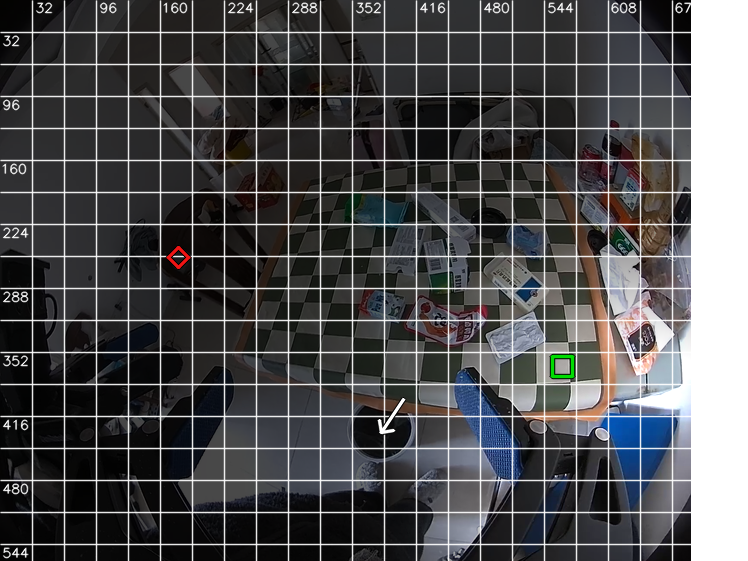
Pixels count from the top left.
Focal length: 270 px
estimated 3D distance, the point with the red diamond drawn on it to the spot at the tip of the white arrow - 2.277 meters
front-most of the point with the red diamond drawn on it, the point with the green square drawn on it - The point with the green square drawn on it
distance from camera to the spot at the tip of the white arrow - 1.014 meters
